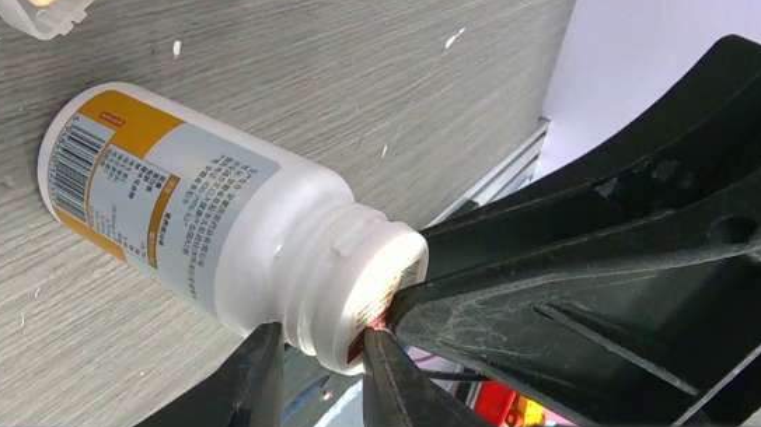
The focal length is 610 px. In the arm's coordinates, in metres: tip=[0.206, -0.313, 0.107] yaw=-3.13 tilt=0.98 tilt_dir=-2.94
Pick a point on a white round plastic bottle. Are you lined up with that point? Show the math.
White round plastic bottle: at (199, 214)
Going straight down, the gripper lands at: (68, 202)
Error right in the image: about -0.003 m
Error up in the image: about 0.023 m
Image right, in the arm's axes = (cos(yaw), sin(yaw)) = (cos(-3.13), sin(-3.13)) = (-1.000, -0.012)
Image up, in the arm's axes = (-sin(yaw), cos(yaw)) = (0.012, -1.000)
Move = error right * image right + error up * image up = -0.003 * (-1.000, -0.012) + 0.023 * (0.012, -1.000) = (0.003, -0.023) m
Target = tip + move = (0.206, -0.313) + (0.003, -0.023) = (0.209, -0.336) m
Distance to move = sqrt(0.003^2 + (-0.023)^2) = 0.023 m
Lined up (within 0.02 m)? 0.023 >= 0.02, so no
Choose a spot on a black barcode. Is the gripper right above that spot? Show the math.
Black barcode: at (70, 172)
Going straight down, the gripper lands at: (68, 202)
Error right in the image: about -0.006 m
Error up in the image: about 0.020 m
Image right, in the arm's axes = (cos(yaw), sin(yaw)) = (cos(-3.13), sin(-3.13)) = (-1.000, -0.012)
Image up, in the arm's axes = (-sin(yaw), cos(yaw)) = (0.012, -1.000)
Move = error right * image right + error up * image up = -0.006 * (-1.000, -0.012) + 0.020 * (0.012, -1.000) = (0.006, -0.020) m
Target = tip + move = (0.206, -0.313) + (0.006, -0.020) = (0.212, -0.333) m
Distance to move = sqrt(0.006^2 + (-0.020)^2) = 0.021 m
Lined up (within 0.02 m)? 0.021 >= 0.02, so no
